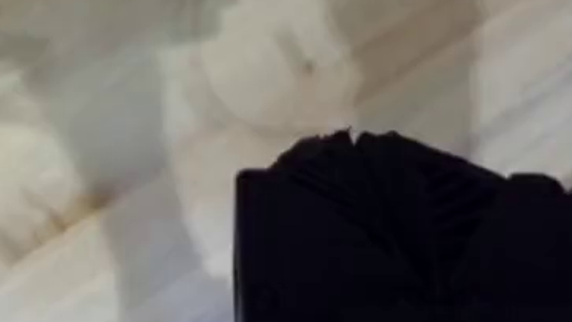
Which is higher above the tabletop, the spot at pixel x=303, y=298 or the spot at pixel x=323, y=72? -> spot at pixel x=303, y=298
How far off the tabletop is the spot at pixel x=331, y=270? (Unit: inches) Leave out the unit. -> 10.1
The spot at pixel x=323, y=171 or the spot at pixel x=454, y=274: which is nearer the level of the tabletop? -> spot at pixel x=323, y=171
